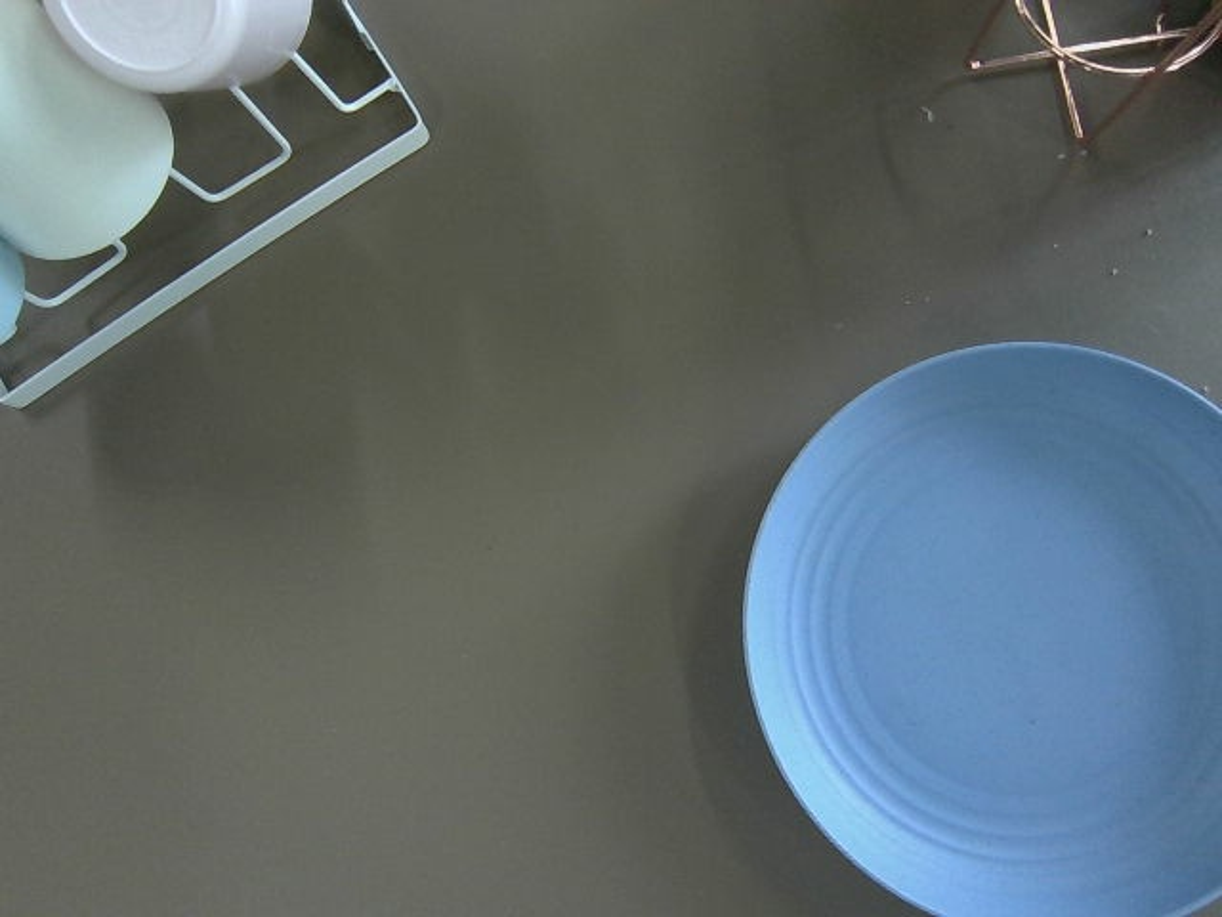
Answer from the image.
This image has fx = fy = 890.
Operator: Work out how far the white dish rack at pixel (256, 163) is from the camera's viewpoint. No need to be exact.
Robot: 41cm, roughly.
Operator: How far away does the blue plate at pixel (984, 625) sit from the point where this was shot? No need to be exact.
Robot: 37cm from the camera.
